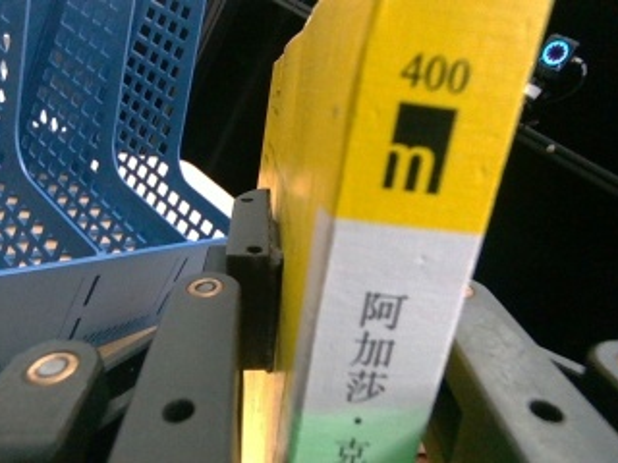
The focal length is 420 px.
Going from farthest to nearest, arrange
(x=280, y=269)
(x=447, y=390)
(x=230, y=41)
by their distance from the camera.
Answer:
(x=230, y=41) > (x=280, y=269) > (x=447, y=390)

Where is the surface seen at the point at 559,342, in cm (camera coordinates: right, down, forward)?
(69.2, 30.9, 120.8)

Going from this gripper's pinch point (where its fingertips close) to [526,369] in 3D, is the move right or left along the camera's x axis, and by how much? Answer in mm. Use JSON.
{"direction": "right", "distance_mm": 28}

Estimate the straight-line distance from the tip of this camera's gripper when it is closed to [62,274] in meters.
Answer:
0.18

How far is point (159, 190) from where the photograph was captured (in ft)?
1.45

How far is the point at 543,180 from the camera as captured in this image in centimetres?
117.9

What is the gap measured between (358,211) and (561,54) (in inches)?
52.46

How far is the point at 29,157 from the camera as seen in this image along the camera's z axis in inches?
15.71

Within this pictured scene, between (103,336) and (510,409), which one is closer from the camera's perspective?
(510,409)

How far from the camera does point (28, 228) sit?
0.27 meters

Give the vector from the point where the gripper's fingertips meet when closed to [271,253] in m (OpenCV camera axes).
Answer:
(-0.010, 0.003, -0.025)

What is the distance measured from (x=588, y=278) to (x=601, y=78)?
0.52 meters

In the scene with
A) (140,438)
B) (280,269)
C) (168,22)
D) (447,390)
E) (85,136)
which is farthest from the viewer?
(168,22)

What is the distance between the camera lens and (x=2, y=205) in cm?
28.4

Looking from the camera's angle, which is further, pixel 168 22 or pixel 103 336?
pixel 168 22

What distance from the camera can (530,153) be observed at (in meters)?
1.18

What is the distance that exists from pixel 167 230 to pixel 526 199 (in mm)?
1131

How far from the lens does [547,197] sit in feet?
3.87

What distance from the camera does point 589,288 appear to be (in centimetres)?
116.2

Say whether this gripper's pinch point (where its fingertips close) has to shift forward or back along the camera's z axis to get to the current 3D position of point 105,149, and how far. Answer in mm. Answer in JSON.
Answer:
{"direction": "forward", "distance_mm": 239}

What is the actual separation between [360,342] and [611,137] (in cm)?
134.9

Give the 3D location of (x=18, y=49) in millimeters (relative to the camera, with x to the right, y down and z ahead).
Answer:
(-192, -121, 262)

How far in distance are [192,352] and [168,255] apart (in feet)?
0.83

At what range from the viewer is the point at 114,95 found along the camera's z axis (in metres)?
0.34

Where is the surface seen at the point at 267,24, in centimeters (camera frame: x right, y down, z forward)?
(-16.1, -79.3, 158.9)

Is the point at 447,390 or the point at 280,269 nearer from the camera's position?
the point at 447,390
